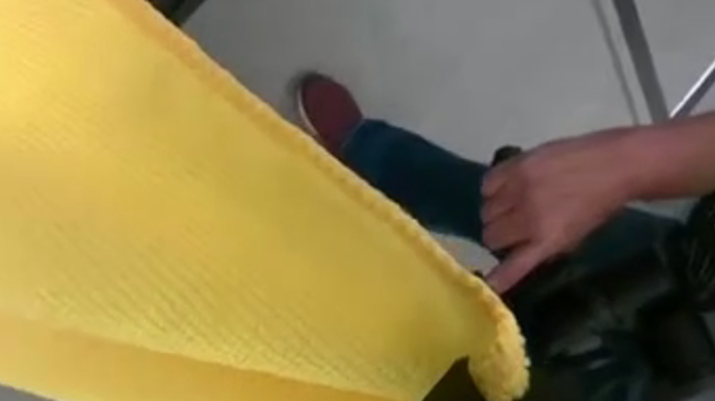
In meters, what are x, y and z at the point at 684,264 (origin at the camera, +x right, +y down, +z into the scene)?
(0.158, 0.030, 0.312)

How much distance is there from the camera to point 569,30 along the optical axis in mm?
1732

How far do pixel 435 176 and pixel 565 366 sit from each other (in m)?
0.866

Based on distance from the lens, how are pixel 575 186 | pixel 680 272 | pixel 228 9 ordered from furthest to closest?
1. pixel 228 9
2. pixel 575 186
3. pixel 680 272

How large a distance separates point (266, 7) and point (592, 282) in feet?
3.475

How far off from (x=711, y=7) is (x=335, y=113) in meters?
1.411

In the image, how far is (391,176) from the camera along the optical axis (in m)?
1.241

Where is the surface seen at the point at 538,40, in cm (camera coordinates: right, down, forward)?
(45.0, -39.3, 168.0)

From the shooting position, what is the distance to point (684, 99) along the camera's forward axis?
210.0 centimetres

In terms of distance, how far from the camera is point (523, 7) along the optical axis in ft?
5.326

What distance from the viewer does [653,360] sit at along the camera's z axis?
317mm

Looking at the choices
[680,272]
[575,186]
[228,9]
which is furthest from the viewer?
[228,9]

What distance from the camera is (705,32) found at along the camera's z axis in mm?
2077

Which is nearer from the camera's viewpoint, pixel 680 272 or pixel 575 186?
pixel 680 272

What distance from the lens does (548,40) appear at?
1.705 meters

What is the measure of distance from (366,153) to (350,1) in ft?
1.004

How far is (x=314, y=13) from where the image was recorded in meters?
1.331

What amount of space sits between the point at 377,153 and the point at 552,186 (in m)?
0.934

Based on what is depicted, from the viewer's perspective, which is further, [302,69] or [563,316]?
[302,69]

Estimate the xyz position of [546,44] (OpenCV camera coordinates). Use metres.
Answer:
(0.477, -0.388, 1.702)

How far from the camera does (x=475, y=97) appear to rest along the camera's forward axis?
1.612 meters

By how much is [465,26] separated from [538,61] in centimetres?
26.6
